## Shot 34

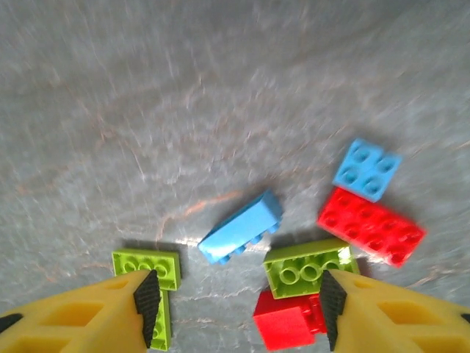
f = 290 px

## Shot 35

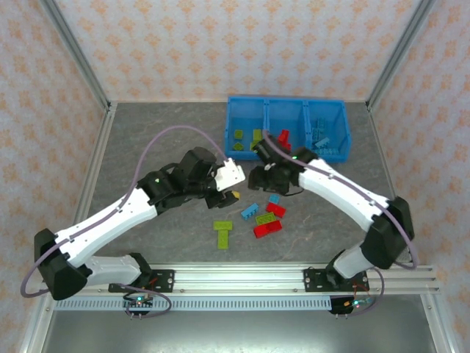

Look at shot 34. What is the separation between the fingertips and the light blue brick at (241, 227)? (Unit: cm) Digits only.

11.4

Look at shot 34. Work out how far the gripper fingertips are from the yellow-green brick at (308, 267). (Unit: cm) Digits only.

14.2

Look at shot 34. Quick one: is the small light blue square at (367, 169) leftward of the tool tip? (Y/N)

N

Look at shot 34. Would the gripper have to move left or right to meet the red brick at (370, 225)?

right

